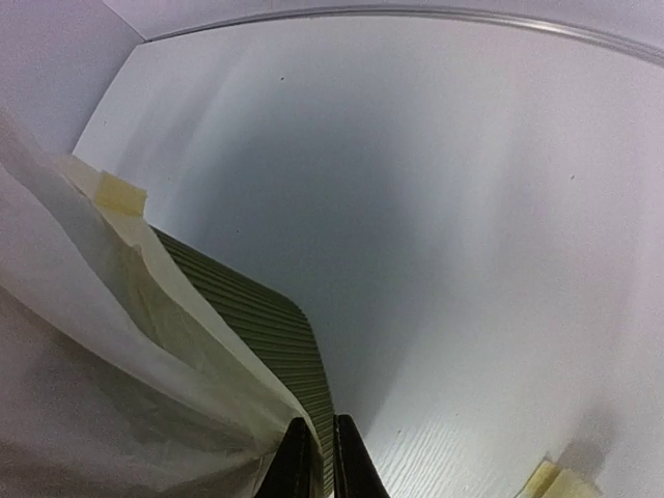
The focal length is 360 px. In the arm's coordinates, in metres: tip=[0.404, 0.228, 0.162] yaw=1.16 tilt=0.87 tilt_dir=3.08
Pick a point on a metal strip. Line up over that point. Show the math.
Metal strip: pixel (571, 33)
Where the gripper would land: (410, 390)
Offset right in the image ≈ 0.217 m
Offset up in the image ≈ 0.310 m
Image right, in the arm's axes = (cos(yaw), sin(yaw)) = (cos(1.16), sin(1.16)) = (0.399, 0.917)
Image up, in the arm's axes = (-sin(yaw), cos(yaw)) = (-0.917, 0.399)
Move = offset right × image right + offset up × image up = 0.217 × (0.399, 0.917) + 0.310 × (-0.917, 0.399) = (-0.198, 0.323) m
Target = tip + move = (0.404, 0.228) + (-0.198, 0.323) = (0.206, 0.551) m
Distance to move = √((-0.198)² + 0.323²) = 0.379 m
Lined up to begin with (within 0.02 m)? 0.379 ≥ 0.02, so no
